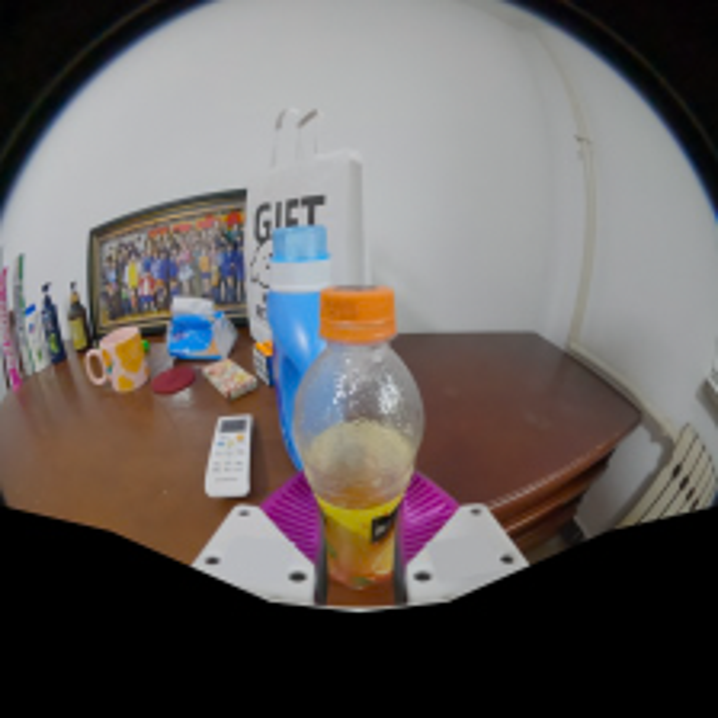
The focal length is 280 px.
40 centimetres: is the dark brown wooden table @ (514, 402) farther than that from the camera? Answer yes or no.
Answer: Yes.
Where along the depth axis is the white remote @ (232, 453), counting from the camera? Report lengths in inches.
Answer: 10.9 inches.
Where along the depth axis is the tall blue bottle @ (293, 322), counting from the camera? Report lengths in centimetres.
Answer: 23.5 centimetres.
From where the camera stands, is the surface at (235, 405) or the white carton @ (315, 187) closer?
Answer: The white carton @ (315, 187).
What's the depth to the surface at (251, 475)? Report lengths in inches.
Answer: 10.8 inches.
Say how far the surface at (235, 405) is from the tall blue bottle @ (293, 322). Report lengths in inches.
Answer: 8.9 inches.
